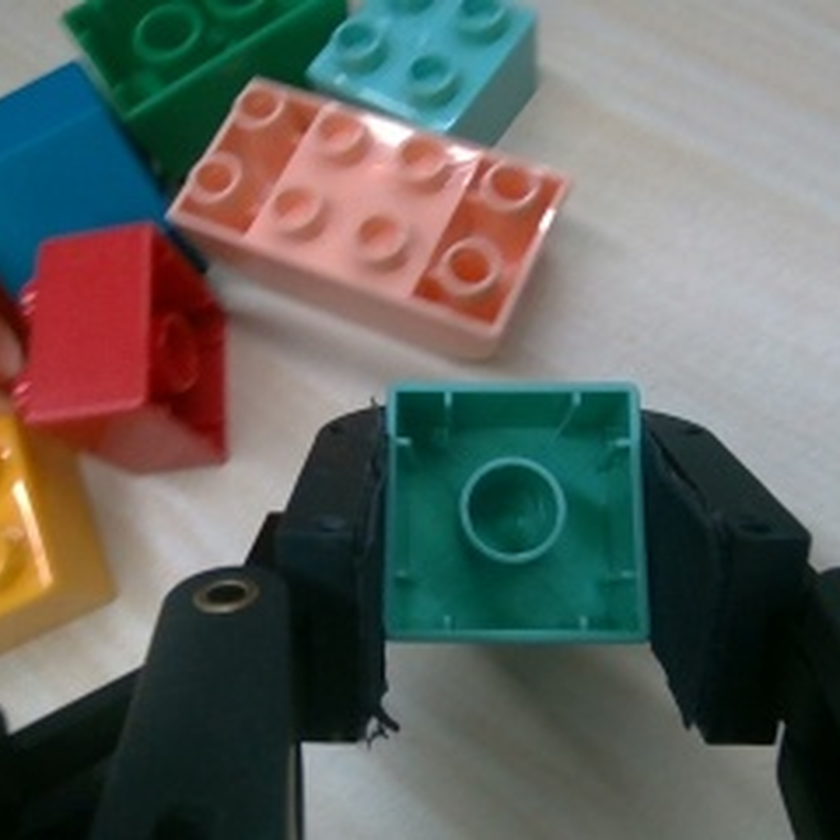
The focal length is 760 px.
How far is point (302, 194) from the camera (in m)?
0.130
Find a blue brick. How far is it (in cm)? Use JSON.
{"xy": [425, 61], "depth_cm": 13.6}
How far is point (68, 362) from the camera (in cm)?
11.2
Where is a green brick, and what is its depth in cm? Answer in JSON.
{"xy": [512, 568], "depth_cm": 9.3}
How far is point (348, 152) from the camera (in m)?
0.130
